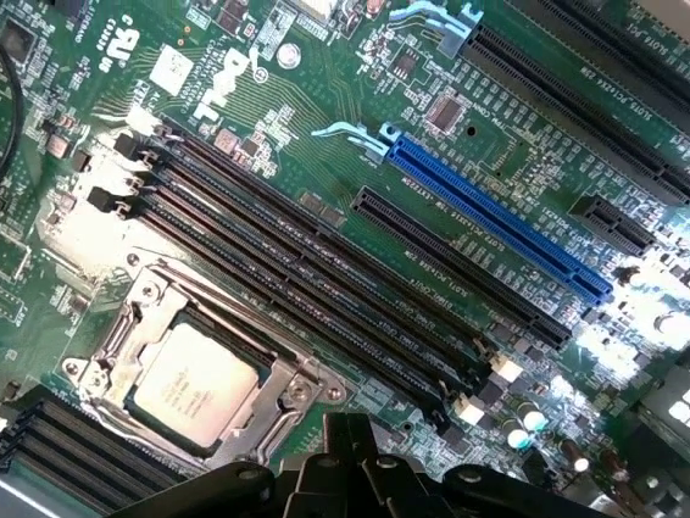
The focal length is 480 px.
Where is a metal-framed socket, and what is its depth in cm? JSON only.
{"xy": [113, 354], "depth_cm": 18.9}
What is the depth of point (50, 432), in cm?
20.3
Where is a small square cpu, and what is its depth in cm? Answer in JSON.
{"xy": [192, 386], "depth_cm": 18.7}
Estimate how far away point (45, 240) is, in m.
0.186
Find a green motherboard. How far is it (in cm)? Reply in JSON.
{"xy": [285, 122], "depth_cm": 16.6}
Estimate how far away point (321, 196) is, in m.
0.171
